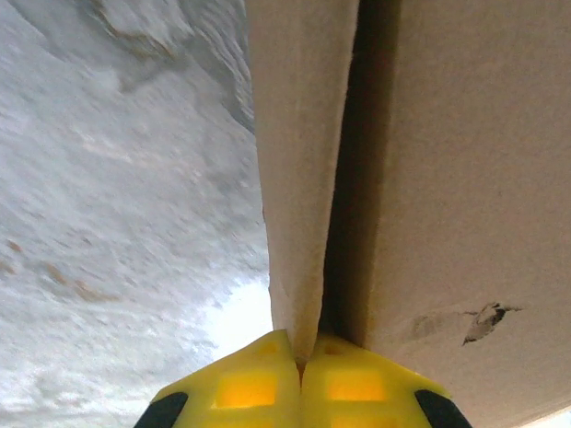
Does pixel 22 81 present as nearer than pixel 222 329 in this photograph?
Yes

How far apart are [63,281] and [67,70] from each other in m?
0.078

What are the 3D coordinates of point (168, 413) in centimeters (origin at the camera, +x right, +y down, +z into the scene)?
(-1.9, 3.2, 5.7)

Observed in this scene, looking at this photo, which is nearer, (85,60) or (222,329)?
(85,60)

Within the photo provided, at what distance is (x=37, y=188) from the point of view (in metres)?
0.102

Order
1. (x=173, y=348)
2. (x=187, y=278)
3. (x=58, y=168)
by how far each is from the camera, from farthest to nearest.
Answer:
(x=173, y=348), (x=187, y=278), (x=58, y=168)

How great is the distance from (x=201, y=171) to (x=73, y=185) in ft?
0.121

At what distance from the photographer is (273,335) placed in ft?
0.284

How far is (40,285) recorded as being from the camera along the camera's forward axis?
126mm

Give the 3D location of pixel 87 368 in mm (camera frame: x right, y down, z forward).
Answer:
(-95, 74, 173)

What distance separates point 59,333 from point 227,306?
0.071 metres

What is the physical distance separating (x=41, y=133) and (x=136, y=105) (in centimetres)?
2.4

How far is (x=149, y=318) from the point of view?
6.38 inches

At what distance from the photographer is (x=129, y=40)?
85 mm

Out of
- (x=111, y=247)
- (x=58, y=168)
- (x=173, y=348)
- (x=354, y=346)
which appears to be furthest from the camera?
(x=173, y=348)

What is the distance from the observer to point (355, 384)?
70 millimetres

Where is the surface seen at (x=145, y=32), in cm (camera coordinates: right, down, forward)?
(-3.3, -4.2, 8.5)

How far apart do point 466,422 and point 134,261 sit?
0.385ft

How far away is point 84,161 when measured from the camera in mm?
101

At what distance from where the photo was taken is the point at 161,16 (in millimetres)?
84

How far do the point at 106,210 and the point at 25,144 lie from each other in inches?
1.16

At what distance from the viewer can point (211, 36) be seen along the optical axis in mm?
90

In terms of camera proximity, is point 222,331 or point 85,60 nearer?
point 85,60
